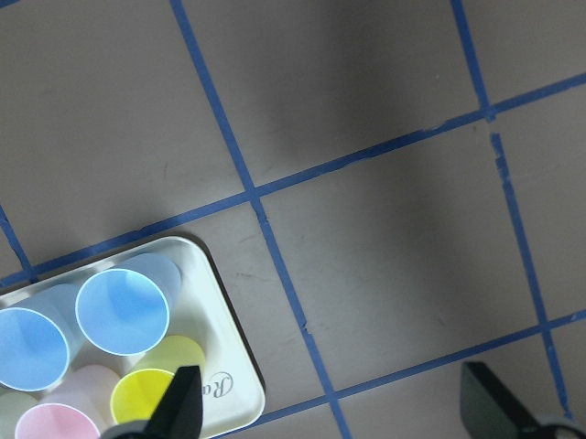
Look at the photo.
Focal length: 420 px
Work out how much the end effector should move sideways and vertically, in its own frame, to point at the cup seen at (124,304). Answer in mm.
179 mm left and 51 mm down.
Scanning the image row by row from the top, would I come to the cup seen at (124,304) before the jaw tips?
Yes.
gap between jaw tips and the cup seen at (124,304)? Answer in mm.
Approx. 306 mm.
